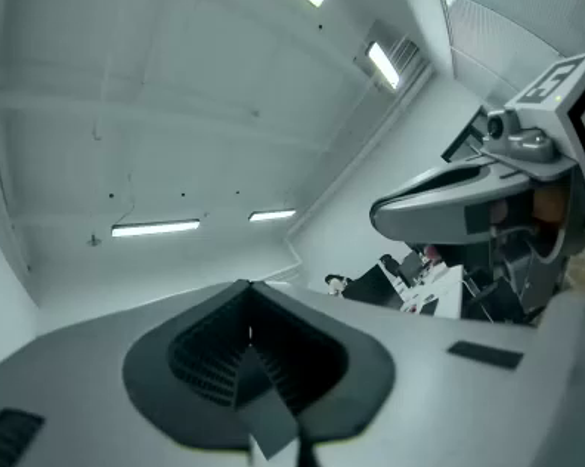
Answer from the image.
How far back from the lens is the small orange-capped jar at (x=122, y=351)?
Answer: small orange-capped jar not found
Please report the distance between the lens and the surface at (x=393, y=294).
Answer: 1.69 metres
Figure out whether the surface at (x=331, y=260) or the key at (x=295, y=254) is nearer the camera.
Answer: no key visible
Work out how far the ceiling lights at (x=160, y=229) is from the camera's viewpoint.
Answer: 2.53 metres
